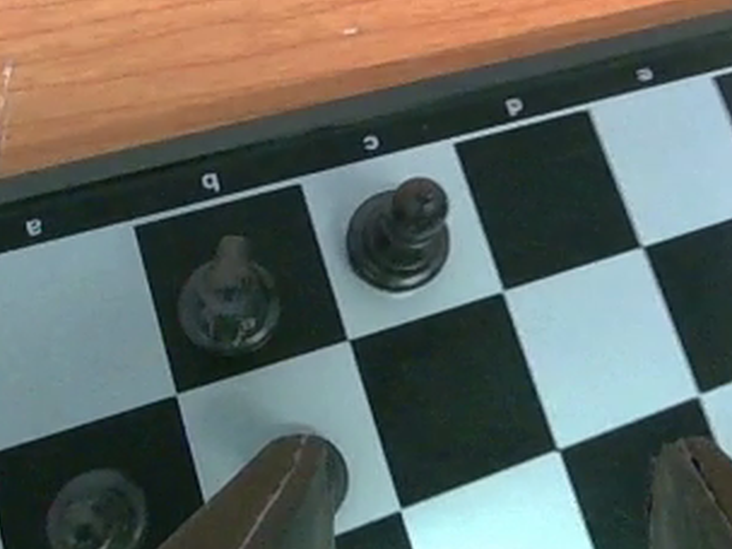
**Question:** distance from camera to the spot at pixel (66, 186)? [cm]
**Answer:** Estimated at 17.8 centimetres.

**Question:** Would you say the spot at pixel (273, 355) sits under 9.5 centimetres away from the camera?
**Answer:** no

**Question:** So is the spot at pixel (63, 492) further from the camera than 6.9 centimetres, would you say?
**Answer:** yes

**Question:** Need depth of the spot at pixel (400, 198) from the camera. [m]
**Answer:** It's 0.153 metres away.

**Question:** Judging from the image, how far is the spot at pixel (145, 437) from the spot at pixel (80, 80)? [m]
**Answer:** Approximately 0.076 metres.

